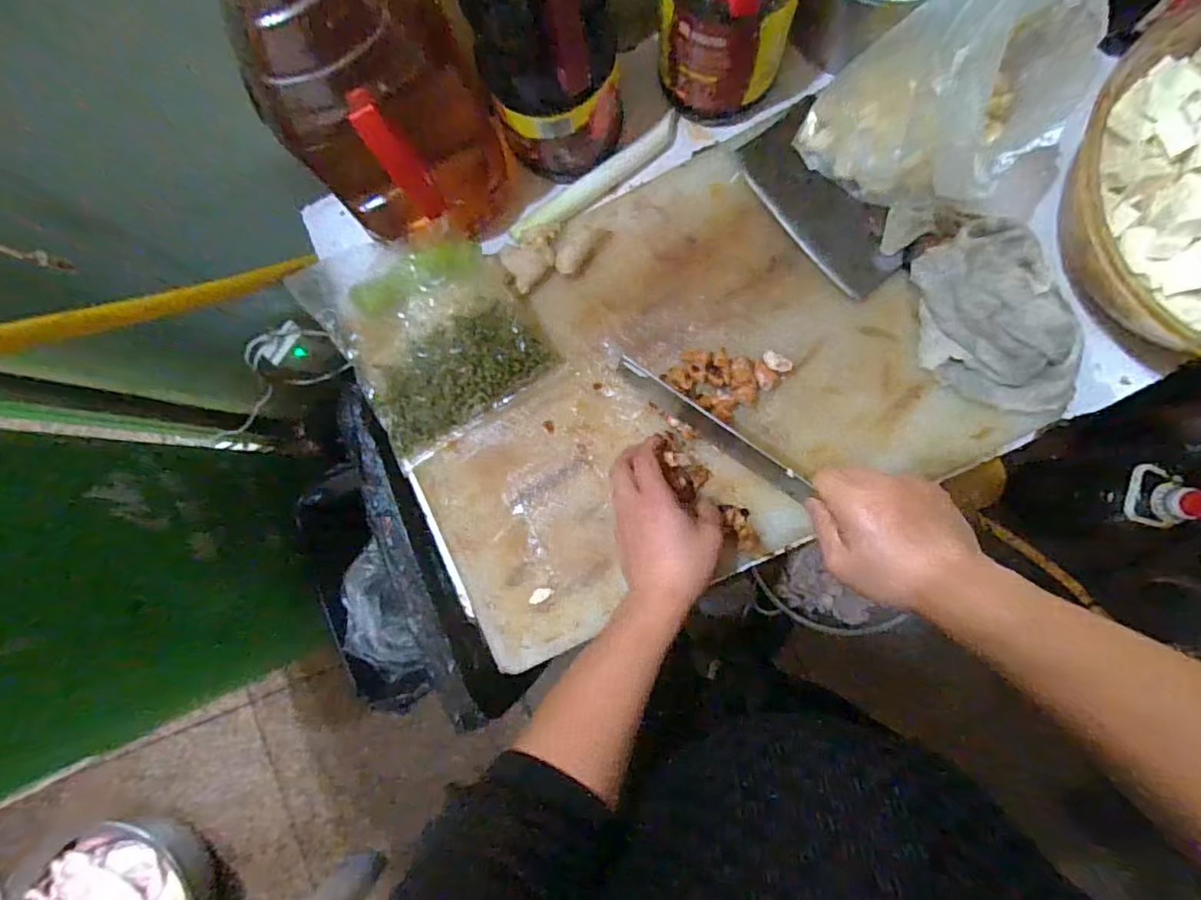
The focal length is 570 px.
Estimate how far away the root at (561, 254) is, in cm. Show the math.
Edges: (507, 274), (609, 230)
True span ≈ 10.3 cm
Span in pixels = √((609 − 507)² + (274 − 230)²) = 111 px
Depth = focal length × true span ÷ span in pixels = 570 × 10.3 ÷ 111 = 52.9 cm
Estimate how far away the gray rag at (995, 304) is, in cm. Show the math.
Edges: (1002, 218), (1002, 410)
True span ≈ 15.9 cm
Span in pixels = 410 − 218 = 192 px
Depth = focal length × true span ÷ span in pixels = 570 × 15.9 ÷ 192 = 47.2 cm
